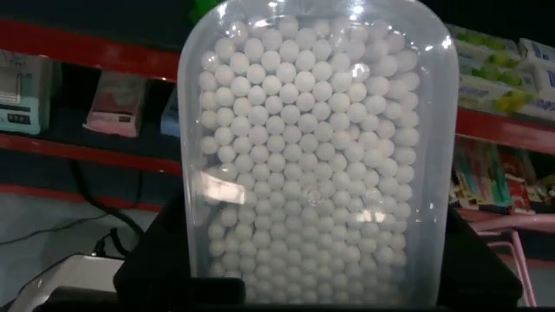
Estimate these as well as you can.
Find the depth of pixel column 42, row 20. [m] 0.316
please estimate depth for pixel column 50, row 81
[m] 0.686
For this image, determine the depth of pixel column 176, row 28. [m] 0.342
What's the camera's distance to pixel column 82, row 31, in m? 0.320
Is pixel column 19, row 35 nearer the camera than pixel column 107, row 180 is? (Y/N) Y
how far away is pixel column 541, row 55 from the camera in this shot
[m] 0.374
